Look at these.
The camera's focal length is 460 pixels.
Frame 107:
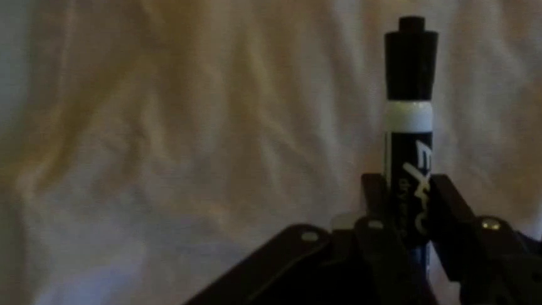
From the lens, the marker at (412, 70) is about 14.7 cm away.
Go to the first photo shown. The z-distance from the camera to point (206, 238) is 25.1 cm.
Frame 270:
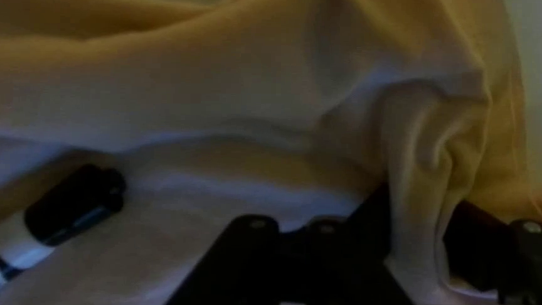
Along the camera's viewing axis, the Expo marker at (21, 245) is 16.7 cm out.
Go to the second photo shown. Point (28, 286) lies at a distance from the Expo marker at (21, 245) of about 2.2 cm.
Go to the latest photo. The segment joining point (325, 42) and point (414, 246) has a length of 7.0 cm.
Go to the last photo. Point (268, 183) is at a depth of 16.0 cm.
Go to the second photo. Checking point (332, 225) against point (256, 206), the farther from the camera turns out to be point (256, 206).
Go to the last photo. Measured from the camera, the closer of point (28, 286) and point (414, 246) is point (414, 246).
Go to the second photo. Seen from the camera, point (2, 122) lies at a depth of 16.3 cm.
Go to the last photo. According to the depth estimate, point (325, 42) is 14.5 cm from the camera.
